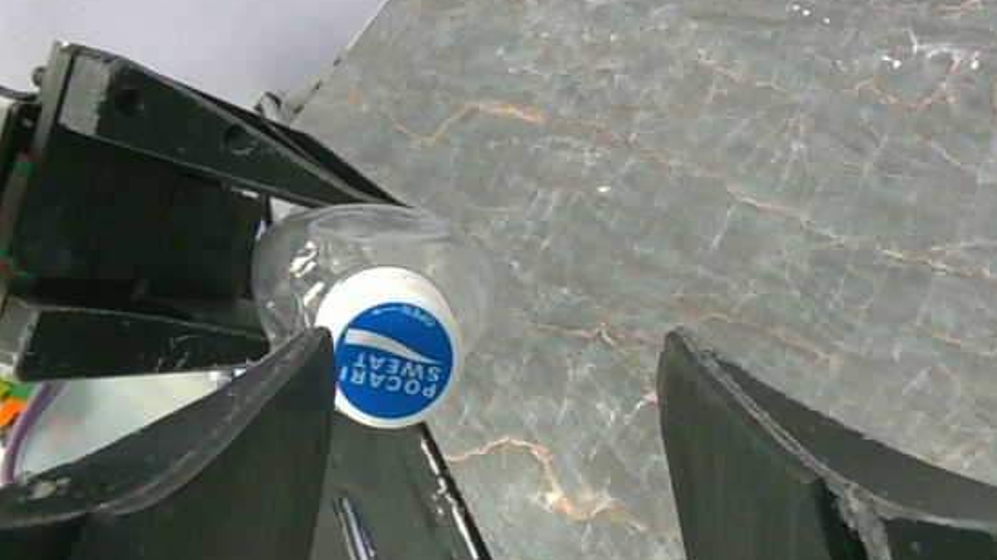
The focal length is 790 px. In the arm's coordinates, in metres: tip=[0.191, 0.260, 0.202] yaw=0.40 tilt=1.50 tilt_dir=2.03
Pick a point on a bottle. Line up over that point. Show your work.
Bottle: pixel (409, 327)
Where the gripper would land: (848, 538)
Gap right in the picture ≈ -0.019 m
Gap up in the picture ≈ 0.007 m
Picture right, in the arm's axes = (cos(yaw), sin(yaw)) = (cos(0.40), sin(0.40)) = (0.921, 0.389)
Picture up, in the arm's axes = (-sin(yaw), cos(yaw)) = (-0.389, 0.921)
Move = gap right · picture right + gap up · picture up = -0.019 · (0.921, 0.389) + 0.007 · (-0.389, 0.921) = (-0.020, -0.001) m
Target = tip + move = (0.191, 0.260) + (-0.020, -0.001) = (0.171, 0.259) m
Distance to move = √((-0.020)² + (-0.001)²) = 0.02002 m
Lined up already (within 0.02 m)? 0.02002 ≥ 0.02, so no
